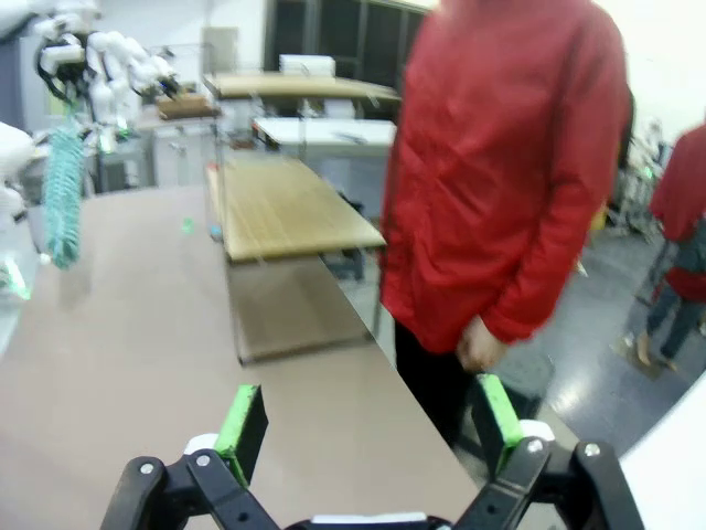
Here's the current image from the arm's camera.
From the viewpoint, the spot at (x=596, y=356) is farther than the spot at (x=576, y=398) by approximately 0.26 metres.
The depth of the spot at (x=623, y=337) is 1.91 metres.
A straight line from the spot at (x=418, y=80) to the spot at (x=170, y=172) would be 3.50 metres long.
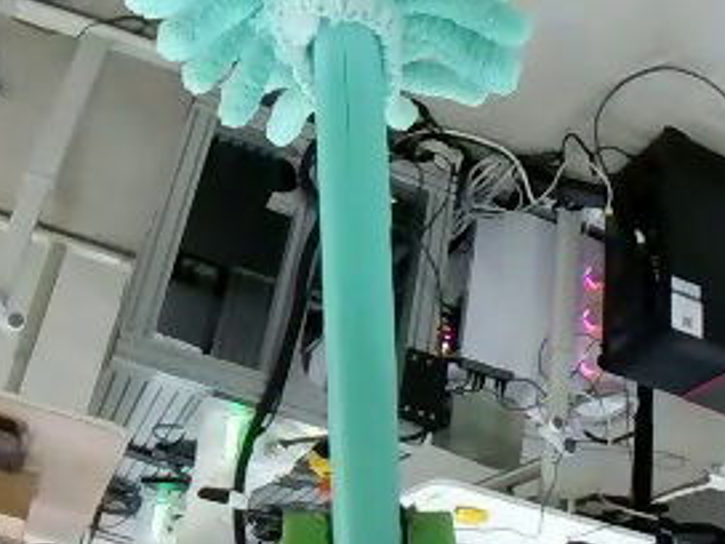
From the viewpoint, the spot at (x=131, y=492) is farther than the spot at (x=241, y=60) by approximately 2.31 metres.
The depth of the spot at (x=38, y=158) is 1.82 metres.
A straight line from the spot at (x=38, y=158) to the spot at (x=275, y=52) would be 1.80 metres long.
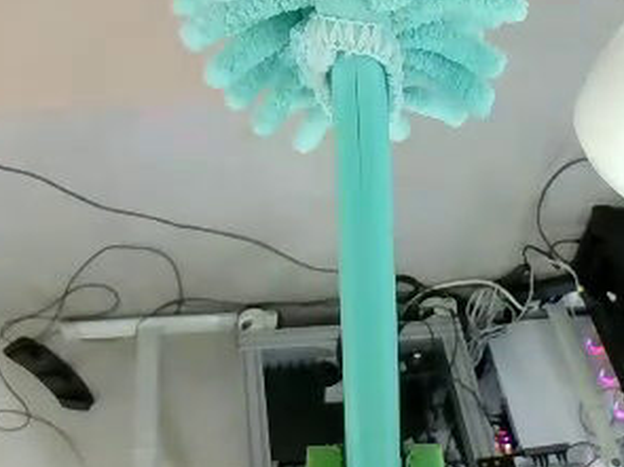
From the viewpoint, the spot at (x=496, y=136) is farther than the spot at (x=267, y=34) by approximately 1.57 metres.
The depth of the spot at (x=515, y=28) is 1.53 metres.
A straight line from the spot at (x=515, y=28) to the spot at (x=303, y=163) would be 0.56 metres long.
